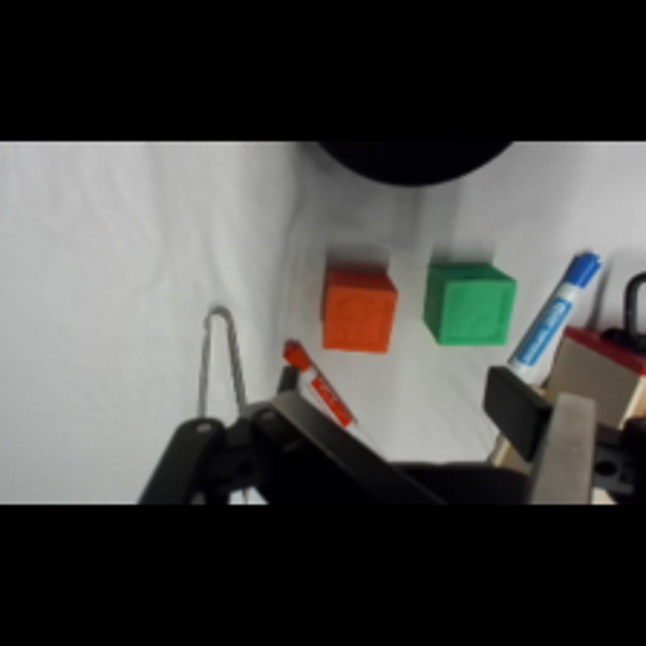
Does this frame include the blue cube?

no

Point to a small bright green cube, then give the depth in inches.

(468,301), 11.1 inches

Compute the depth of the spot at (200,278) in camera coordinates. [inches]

around 12.7 inches

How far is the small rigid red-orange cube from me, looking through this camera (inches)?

around 11.0 inches

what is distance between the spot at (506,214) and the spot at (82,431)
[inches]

around 19.3 inches

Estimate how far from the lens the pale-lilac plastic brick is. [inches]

not in view

